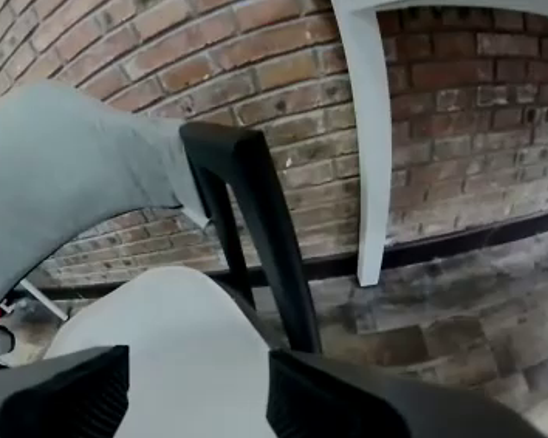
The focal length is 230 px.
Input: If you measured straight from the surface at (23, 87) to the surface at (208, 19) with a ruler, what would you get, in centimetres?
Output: Roughly 33.5cm.
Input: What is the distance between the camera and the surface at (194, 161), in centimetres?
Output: Roughly 18.9cm.
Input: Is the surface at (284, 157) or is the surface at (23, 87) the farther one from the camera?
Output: The surface at (284, 157).
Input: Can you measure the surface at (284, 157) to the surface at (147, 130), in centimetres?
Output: Roughly 35.1cm.
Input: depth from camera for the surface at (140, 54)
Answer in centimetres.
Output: Roughly 35.9cm.
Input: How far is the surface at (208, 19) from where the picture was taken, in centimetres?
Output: Roughly 34.7cm.
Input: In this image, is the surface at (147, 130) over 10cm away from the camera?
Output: Yes.
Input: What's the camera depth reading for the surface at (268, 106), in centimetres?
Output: Roughly 46.0cm.
